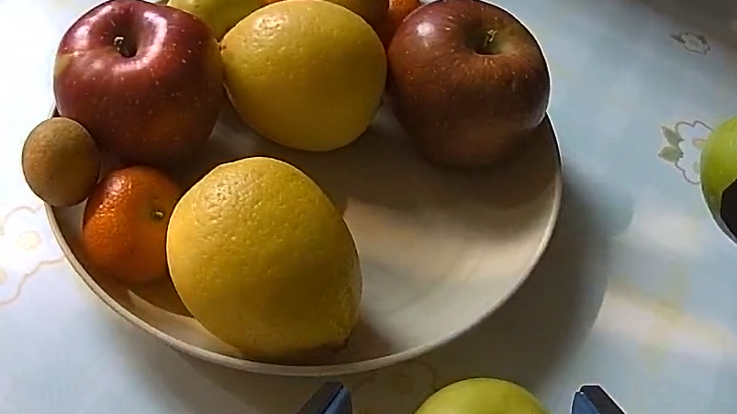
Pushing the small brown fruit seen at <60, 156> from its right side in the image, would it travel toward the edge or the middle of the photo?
The edge.
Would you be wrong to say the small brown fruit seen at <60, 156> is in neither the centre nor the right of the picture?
No.
